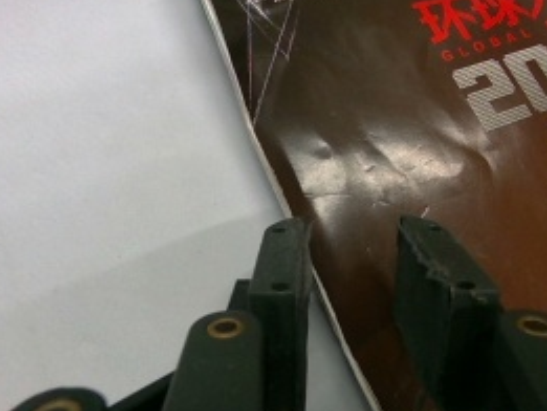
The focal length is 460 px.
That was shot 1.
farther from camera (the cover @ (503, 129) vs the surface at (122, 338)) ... the cover @ (503, 129)
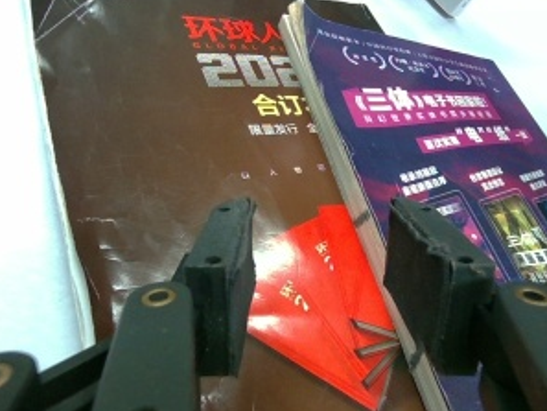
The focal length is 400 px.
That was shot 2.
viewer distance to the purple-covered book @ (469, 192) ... 0.199 metres
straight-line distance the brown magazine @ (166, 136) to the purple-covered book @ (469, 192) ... 0.149 metres
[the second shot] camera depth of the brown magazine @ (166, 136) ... 0.161 metres
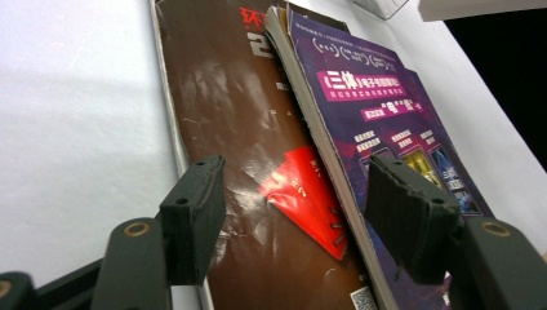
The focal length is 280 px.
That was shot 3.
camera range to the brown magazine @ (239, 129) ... 0.163 metres
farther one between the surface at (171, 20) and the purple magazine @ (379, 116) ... the purple magazine @ (379, 116)
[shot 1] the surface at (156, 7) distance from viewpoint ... 0.137 metres
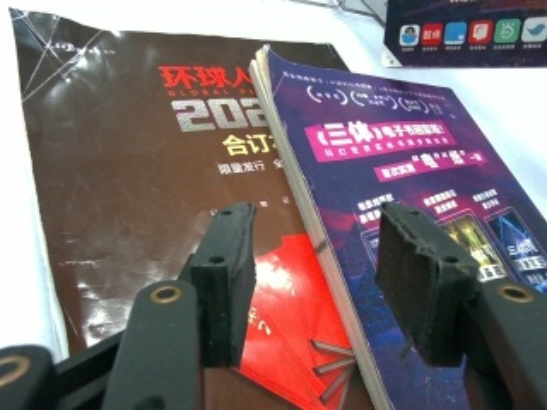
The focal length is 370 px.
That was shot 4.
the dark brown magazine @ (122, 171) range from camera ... 0.168 metres
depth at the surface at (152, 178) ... 0.170 metres
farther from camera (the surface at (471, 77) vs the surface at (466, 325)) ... the surface at (471, 77)
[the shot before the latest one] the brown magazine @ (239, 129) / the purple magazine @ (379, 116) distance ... 0.123 metres
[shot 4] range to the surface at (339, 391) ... 0.145 metres
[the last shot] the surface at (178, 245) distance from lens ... 0.157 metres
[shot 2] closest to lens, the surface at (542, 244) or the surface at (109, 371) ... the surface at (109, 371)
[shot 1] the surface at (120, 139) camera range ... 0.120 metres
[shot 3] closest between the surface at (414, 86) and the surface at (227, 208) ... the surface at (227, 208)
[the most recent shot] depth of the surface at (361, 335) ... 0.152 metres
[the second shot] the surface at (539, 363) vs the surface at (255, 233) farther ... the surface at (255, 233)
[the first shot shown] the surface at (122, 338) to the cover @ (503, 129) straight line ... 0.121 metres
